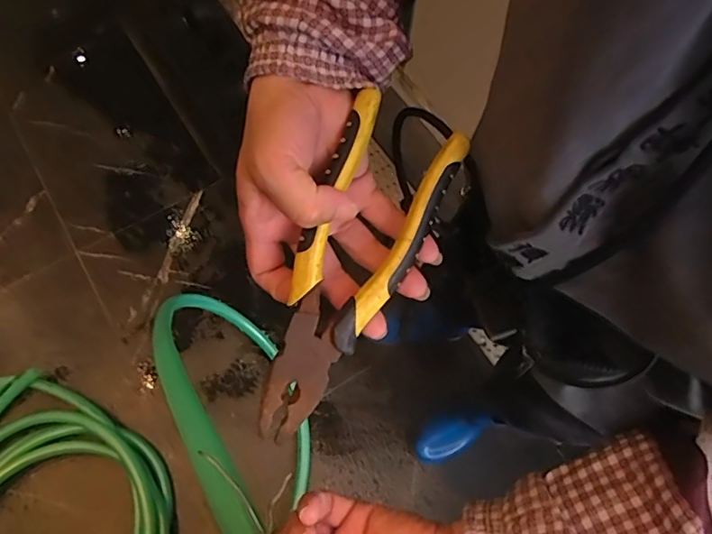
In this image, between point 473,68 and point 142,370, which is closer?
point 473,68

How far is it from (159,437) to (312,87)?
1.005 metres

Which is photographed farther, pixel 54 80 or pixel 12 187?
pixel 12 187

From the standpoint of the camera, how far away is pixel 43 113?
142.5cm

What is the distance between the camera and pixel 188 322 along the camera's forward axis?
3.978 ft

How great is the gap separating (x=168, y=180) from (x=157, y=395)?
1.863 feet

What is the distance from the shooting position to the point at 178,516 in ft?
3.398

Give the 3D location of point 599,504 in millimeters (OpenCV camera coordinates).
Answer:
(115, 112, 251)

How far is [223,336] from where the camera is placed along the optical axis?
1202 millimetres

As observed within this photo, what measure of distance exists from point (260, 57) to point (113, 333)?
111.5 centimetres

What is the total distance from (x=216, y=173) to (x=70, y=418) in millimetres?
657

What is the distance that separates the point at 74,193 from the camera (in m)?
1.291

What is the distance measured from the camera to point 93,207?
1299 mm

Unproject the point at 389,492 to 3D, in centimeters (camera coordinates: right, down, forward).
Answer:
(6.6, 44.4, 104.7)

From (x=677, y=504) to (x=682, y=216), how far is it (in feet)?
0.404

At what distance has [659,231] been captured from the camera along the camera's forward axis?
0.217m

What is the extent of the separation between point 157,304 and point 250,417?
341 millimetres

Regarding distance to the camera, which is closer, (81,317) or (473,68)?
(473,68)

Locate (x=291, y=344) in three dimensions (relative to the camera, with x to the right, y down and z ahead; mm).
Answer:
(-34, 41, 281)

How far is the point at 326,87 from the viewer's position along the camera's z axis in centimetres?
26.9

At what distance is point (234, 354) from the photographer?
46.19 inches

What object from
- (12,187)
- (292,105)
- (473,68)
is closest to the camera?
(292,105)

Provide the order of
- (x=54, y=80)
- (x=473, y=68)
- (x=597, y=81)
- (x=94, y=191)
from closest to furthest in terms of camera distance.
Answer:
(x=597, y=81) < (x=473, y=68) < (x=94, y=191) < (x=54, y=80)
